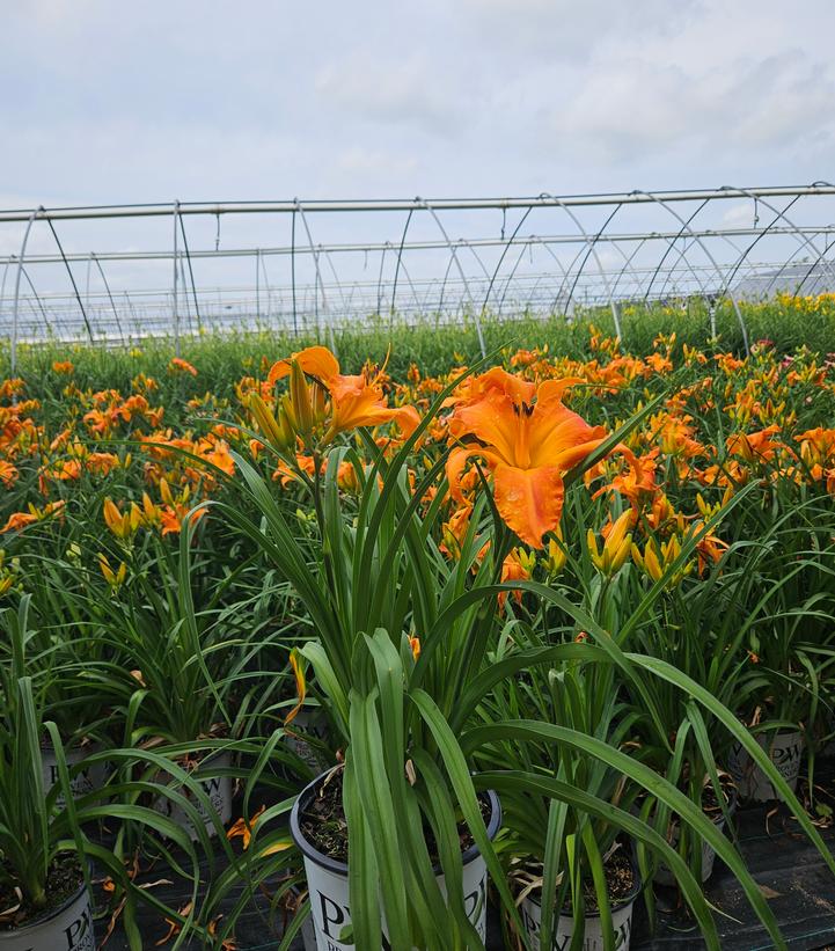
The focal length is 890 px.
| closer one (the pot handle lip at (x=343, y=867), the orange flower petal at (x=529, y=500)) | the orange flower petal |
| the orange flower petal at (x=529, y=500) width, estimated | 59 mm |
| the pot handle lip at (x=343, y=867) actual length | 219 mm |
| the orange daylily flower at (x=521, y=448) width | 149 mm |
